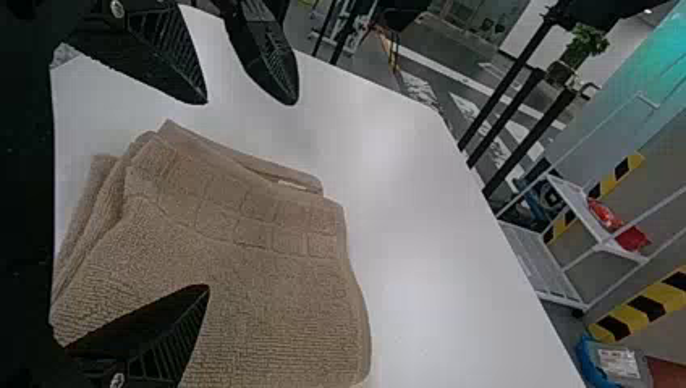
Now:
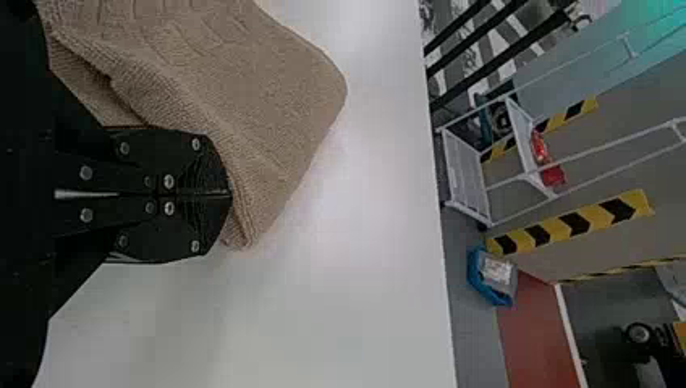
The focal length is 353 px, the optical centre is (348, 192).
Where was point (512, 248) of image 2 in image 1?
[623, 330]
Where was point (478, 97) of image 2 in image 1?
[517, 182]
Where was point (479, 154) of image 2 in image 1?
[541, 235]
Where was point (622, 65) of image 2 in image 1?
[649, 118]
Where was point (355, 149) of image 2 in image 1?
[444, 263]
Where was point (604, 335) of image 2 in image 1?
out of view
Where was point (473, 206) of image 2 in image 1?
[557, 291]
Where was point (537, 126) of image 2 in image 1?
[590, 193]
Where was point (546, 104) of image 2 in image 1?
[584, 172]
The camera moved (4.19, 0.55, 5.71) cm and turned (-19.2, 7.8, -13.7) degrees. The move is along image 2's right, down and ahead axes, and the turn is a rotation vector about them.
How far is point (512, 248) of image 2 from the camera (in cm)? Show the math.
Match in image 1: (623, 330)
Lens distortion: small
Without the rotation = (623, 330) rotated by (19.2, -7.8, 13.7) degrees = (514, 246)
Disparity in x = 514 - 512 = 2 px, too small to triangulate
Depth ≈ 203.3 cm
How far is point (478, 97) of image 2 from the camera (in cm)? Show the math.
Match in image 1: (517, 182)
Lens distortion: small
Without the rotation = (517, 182) rotated by (19.2, -7.8, 13.7) degrees = (479, 99)
Disparity in y = 99 - 97 = 2 px, too small to triangulate
Depth ≈ 265.1 cm
